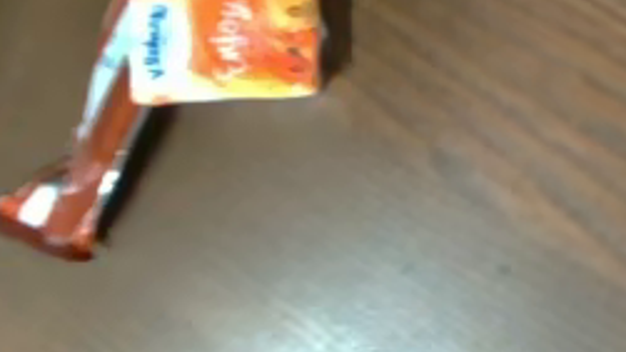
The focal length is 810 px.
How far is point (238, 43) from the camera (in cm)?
31.4
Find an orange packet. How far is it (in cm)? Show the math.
Pixel: (228, 26)
Edge pixels: (136, 39), (323, 31)
Size in the image = √((323 − 136)² + (39 − 31)²) = 187 px
True size ≈ 7.3 cm
Depth = focal length × true size / size in the image = 810 × 7.3 / 187 = 31.6 cm
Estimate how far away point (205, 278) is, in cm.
35.7
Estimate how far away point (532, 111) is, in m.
0.314
